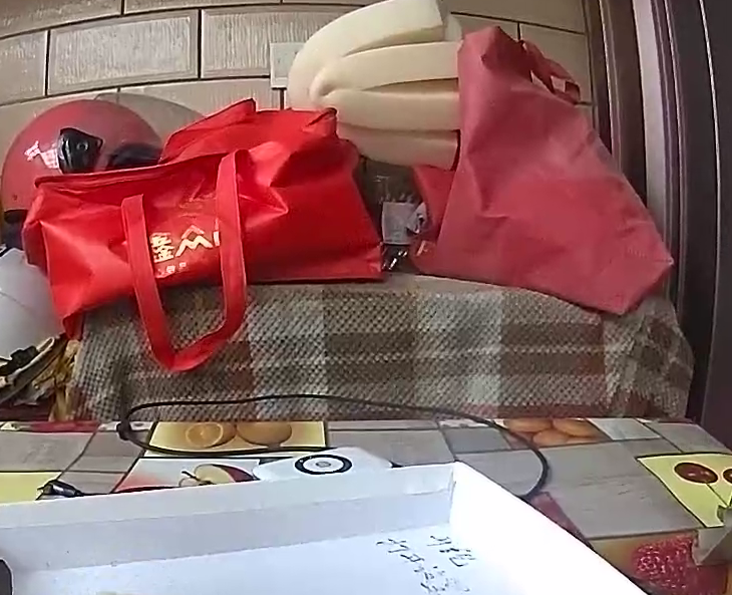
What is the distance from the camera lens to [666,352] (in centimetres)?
66.7

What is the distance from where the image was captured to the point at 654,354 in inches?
26.10

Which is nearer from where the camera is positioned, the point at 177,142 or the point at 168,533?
the point at 168,533

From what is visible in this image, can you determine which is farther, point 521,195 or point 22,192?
point 22,192

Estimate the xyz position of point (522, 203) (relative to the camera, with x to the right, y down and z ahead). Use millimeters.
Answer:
(174, -109, 670)

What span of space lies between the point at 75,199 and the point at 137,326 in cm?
17.4

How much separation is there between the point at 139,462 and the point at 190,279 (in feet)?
0.76

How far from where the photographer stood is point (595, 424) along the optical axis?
56.8 centimetres

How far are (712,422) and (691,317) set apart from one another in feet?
0.45

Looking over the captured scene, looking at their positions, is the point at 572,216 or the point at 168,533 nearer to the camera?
the point at 168,533

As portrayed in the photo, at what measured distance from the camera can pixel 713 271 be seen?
2.278 ft

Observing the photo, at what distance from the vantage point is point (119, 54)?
3.138 feet

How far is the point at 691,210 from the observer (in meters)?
0.74

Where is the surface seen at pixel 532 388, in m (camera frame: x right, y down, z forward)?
(0.187, 0.094, 0.667)

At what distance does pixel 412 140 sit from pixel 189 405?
438mm

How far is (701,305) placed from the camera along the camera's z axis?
714mm

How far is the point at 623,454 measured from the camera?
49.2cm

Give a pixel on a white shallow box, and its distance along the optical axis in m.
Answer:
(198, 509), 0.308 m
